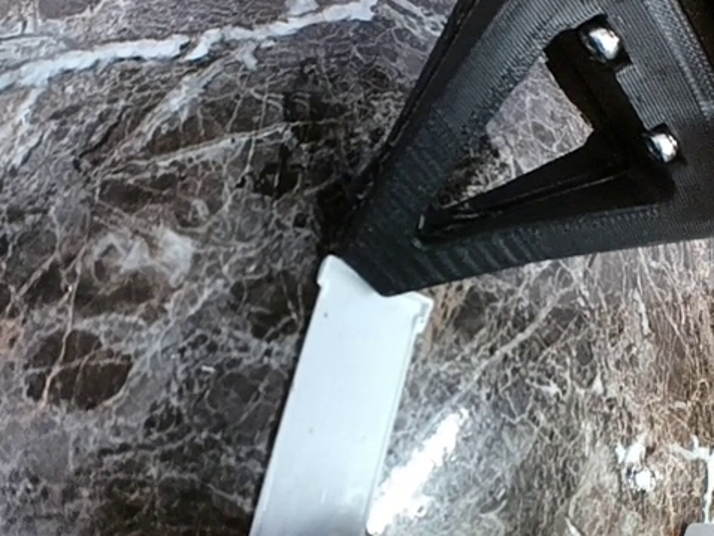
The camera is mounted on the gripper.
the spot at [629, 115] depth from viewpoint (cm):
7.3
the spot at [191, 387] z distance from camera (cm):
9.0
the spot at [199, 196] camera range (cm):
9.9
